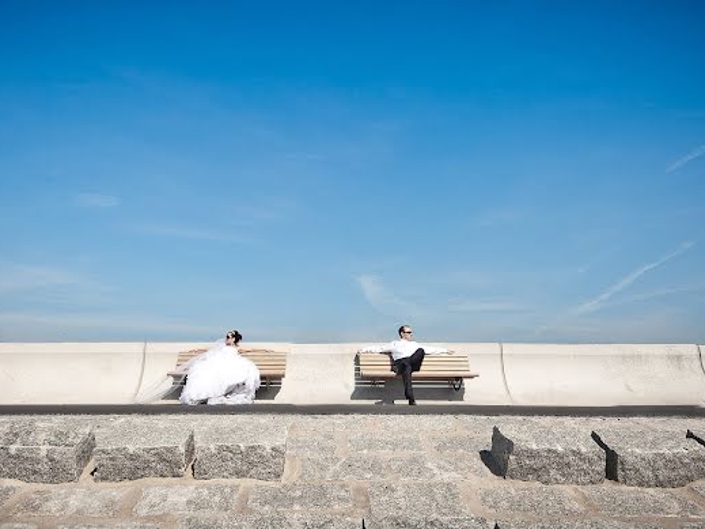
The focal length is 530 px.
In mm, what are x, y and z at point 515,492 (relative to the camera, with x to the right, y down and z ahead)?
(1306, 1850, 4382)

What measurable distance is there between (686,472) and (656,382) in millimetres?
5638

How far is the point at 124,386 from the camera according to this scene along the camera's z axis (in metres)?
9.22

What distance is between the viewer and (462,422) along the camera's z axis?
6.90m

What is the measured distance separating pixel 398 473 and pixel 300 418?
266 centimetres

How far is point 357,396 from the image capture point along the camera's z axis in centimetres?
944

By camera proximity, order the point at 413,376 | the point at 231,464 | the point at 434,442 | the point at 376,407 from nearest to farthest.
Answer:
the point at 231,464 → the point at 434,442 → the point at 376,407 → the point at 413,376

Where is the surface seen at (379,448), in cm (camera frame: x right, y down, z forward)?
(27, 190, 552)

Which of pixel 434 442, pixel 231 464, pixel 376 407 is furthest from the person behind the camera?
pixel 376 407

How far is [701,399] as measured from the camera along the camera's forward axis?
9.43 metres

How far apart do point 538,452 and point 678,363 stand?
6.64 metres

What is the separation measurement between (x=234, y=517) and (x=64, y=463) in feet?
6.05

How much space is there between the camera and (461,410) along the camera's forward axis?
7.49 metres

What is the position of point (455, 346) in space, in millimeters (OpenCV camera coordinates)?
(1870, 1505, 9886)

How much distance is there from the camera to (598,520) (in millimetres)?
3812

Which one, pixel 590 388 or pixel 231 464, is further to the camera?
pixel 590 388

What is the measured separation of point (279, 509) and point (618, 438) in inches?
125

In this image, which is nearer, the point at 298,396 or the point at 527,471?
the point at 527,471

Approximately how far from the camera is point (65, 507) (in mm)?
3861

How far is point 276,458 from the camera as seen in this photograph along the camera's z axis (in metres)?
4.54

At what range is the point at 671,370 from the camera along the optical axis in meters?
9.77

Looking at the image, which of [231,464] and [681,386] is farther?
[681,386]

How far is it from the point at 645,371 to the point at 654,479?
19.1ft
